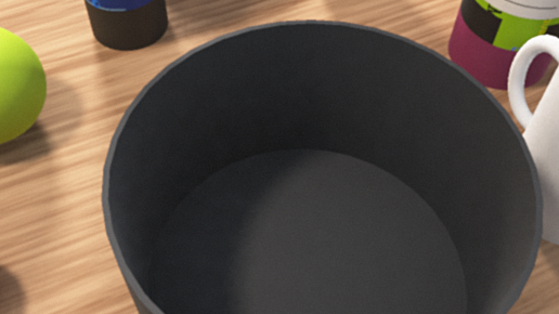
So how far away from us is the pot near (316, 223) in this picture? Tell me briefly.
Answer:
Around 41.9 centimetres.
So how far away from us is the spot at (127, 131) in this picture? Tell me briefly.
Answer:
I'd estimate 32.5 centimetres.
For this image, determine the depth of the spot at (356, 91). Tell me briefly.
Answer:
40.1 centimetres or so.
Depth-wise, the spot at (223, 267) or the spot at (478, 21): which comes first? Tell me briefly.
Answer:
The nearer one is the spot at (223, 267).
